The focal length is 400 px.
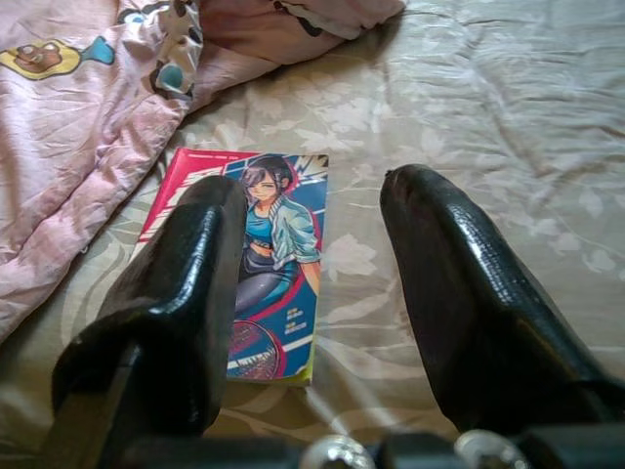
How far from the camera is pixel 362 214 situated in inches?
13.87

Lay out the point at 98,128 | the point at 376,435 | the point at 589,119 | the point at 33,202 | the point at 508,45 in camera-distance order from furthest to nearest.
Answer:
1. the point at 508,45
2. the point at 589,119
3. the point at 98,128
4. the point at 33,202
5. the point at 376,435

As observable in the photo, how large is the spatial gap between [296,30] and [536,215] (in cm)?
34.6

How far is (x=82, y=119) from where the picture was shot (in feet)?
1.209

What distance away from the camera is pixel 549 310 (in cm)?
6.5

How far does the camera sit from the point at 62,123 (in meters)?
0.361

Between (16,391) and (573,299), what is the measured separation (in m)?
0.418

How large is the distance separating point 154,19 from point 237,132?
7.20 inches

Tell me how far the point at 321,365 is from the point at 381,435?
6.0cm

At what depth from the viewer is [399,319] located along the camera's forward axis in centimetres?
29.1

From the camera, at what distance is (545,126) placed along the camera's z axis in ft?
1.453

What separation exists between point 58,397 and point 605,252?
0.400 m

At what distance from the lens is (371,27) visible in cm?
54.8

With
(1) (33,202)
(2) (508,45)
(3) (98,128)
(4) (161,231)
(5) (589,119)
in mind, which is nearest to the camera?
(4) (161,231)

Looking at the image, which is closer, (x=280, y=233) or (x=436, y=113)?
(x=280, y=233)

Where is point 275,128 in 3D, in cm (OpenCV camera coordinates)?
(-3.5, -11.1, 42.4)

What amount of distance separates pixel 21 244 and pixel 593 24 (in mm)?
803

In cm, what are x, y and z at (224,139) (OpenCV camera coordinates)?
(-8.8, -9.5, 40.8)

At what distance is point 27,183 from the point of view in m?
0.320

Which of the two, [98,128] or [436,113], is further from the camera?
[436,113]

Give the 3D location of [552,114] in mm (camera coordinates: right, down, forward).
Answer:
(291, -137, 457)

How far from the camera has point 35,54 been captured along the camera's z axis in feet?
1.378

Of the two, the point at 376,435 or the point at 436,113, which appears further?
the point at 436,113
